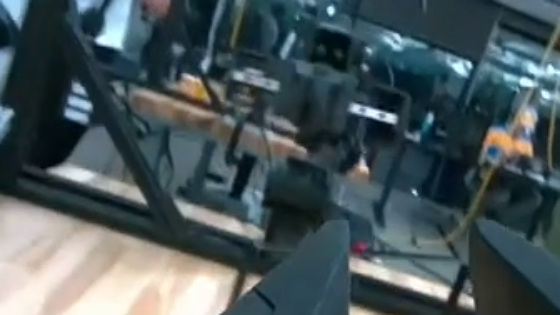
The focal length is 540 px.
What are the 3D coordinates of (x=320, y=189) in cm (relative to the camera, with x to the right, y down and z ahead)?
(5.3, 4.0, 68.2)

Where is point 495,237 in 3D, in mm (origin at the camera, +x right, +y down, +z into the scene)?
(39, 14, 92)

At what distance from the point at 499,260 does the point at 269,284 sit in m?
0.038

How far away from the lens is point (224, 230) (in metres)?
0.790

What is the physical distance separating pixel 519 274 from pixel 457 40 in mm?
4492

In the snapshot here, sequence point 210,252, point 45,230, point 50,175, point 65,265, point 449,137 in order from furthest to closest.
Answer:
point 449,137 > point 50,175 > point 210,252 > point 45,230 > point 65,265

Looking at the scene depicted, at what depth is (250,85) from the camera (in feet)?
1.809

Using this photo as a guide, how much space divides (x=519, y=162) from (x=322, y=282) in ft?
15.176

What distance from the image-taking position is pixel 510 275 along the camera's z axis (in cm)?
8.1

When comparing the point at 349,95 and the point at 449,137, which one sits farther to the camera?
the point at 449,137

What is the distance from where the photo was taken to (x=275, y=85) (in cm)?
53.8

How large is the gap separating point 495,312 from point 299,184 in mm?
596

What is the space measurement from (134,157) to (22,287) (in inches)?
8.49

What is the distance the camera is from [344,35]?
532mm

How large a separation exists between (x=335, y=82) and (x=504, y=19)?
4.181m

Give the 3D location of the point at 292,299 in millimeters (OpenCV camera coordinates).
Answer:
(2, 19, 72)

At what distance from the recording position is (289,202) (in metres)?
0.697

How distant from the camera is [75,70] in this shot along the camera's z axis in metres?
0.700

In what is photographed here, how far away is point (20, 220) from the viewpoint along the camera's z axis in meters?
0.680

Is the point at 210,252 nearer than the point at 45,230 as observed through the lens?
No

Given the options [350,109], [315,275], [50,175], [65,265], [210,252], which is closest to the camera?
[315,275]

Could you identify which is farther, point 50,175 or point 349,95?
point 50,175

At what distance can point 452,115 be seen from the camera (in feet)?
14.192
